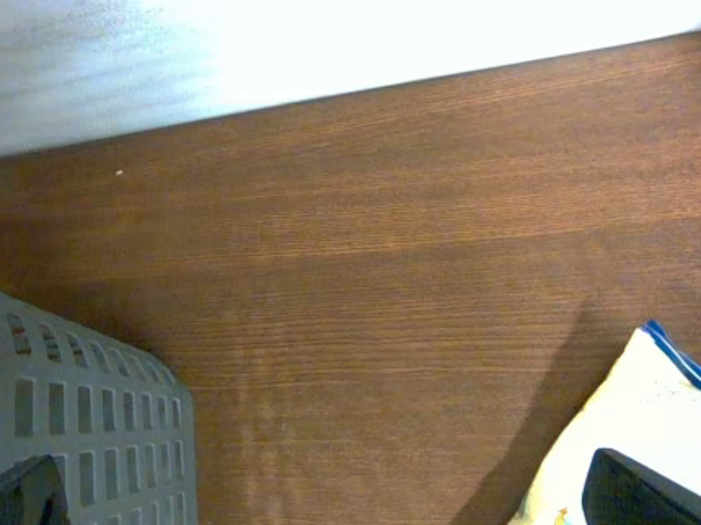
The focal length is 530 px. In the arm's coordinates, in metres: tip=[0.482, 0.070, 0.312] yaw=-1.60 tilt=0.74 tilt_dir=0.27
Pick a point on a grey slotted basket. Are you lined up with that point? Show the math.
Grey slotted basket: at (56, 392)
Going straight down, the gripper lands at: (436, 440)
Offset right in the image ≈ -0.189 m
Offset up in the image ≈ 0.025 m
Image right, in the arm's axes = (cos(yaw), sin(yaw)) = (cos(-1.60), sin(-1.60)) = (-0.029, -1.000)
Image up, in the arm's axes = (-sin(yaw), cos(yaw)) = (1.000, -0.029)
Move = offset right · image right + offset up · image up = -0.189 · (-0.029, -1.000) + 0.025 · (1.000, -0.029) = (0.030, 0.188) m
Goal = tip + move = (0.482, 0.070) + (0.030, 0.188) = (0.512, 0.258) m
Distance to move = √(0.030² + 0.188²) = 0.190 m
Lined up (within 0.02 m)? 0.190 ≥ 0.02, so no
